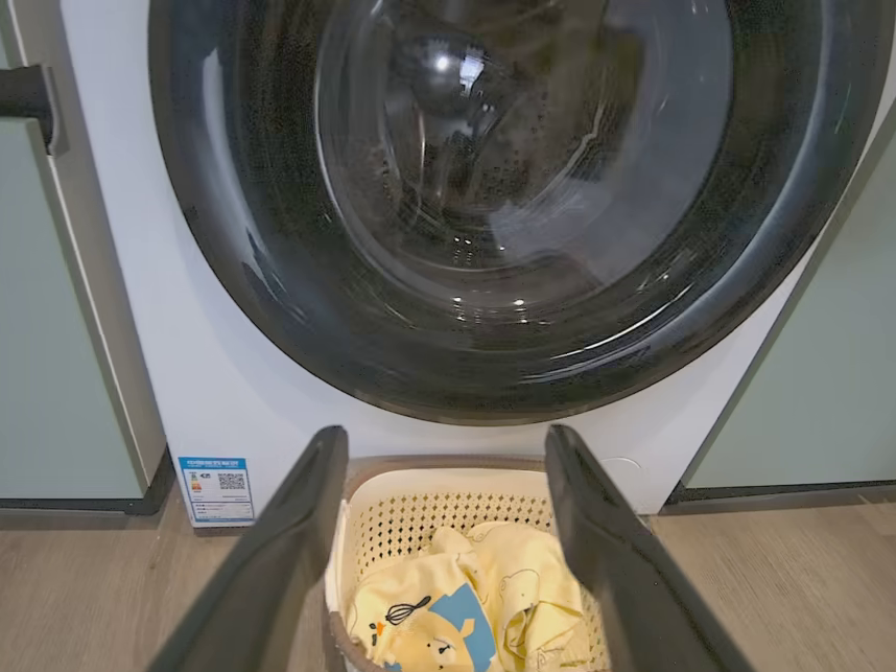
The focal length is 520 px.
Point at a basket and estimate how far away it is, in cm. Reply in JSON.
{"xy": [420, 494], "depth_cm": 57.5}
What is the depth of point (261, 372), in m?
0.472
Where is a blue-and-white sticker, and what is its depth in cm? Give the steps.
Location: (215, 479)
Opposite edges: (185, 489), (250, 489)
Span in the image = 250 - 185 = 65 px
Physical span ~ 7.1 cm
Distance = focal length * physical span / span in the image = 520 * 7.1 / 65 = 56.8 cm
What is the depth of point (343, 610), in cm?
44.4
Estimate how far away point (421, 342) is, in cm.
44.4
